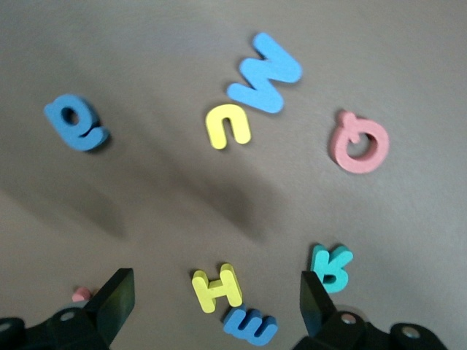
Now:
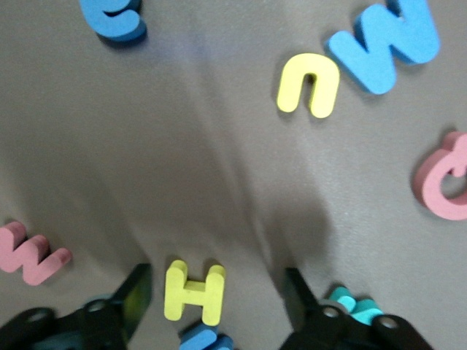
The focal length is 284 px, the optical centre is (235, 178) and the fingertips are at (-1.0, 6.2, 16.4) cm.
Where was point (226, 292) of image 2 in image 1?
[239, 279]
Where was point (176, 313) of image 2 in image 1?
[211, 307]
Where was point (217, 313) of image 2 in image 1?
[238, 296]
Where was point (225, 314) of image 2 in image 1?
[245, 295]
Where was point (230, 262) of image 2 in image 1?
[232, 258]
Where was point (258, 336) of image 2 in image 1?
[276, 301]
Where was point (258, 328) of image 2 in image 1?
[273, 295]
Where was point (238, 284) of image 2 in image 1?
[245, 270]
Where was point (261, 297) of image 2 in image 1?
[265, 273]
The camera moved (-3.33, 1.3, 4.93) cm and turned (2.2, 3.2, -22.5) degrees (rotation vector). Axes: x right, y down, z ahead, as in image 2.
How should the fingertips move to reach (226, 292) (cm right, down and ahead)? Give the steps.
In image 1: (239, 279)
Lens distortion: small
With the camera's turn undone = (239, 279) rotated by (-2.2, -3.2, 22.5) degrees = (182, 282)
Disparity in x = 182 − 226 = -44 px
Pixels from centre = 182 − 235 = -53 px
Depth = (focal length × move right − pixels from centre × move ahead) / disparity = (284 × (-3.33) − (-53) × 4.93) / (-44) = (-945.72 − (-261.29)) / (-44) = -684.43 / (-44) = 15.6 cm
Right of the camera = (x − centre x) × depth / focal length = (226 − 235) × 15.6 / 284 = -0.5 cm
Down from the camera = (y − centre y) × depth / focal length = (292 − 178) × 15.6 / 284 = 6.3 cm
From the fingertips = (right, down, depth) − fingertips = (-0.5, 6.3, 15.6) − (-1.0, 6.2, 16.4) = (0.5, 0.1, -0.8) cm
Would the fingertips close on that exact spot? yes
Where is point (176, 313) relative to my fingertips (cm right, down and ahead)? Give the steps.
In image 1: (211, 307)
Lens distortion: small
With the camera's turn undone = (211, 307) rotated by (-2.2, -3.2, 22.5) degrees = (144, 299)
Disparity in x = 144 − 176 = -32 px
Pixels from centre = 144 − 235 = -91 px
Depth = (focal length × move right − pixels from centre × move ahead) / disparity = (284 × (-3.33) − (-91) × 4.93) / (-32) = (-945.72 − (-448.63)) / (-32) = -497.09 / (-32) = 15.5 cm
Right of the camera ≈ -3.3 cm
Down from the camera ≈ 7.5 cm
From the fingertips = (right, down, depth) − fingertips = (-3.3, 7.5, 15.5) − (-1.0, 6.2, 16.4) = (-2.3, 1.3, -0.9) cm
Would the fingertips close on that exact spot? maybe
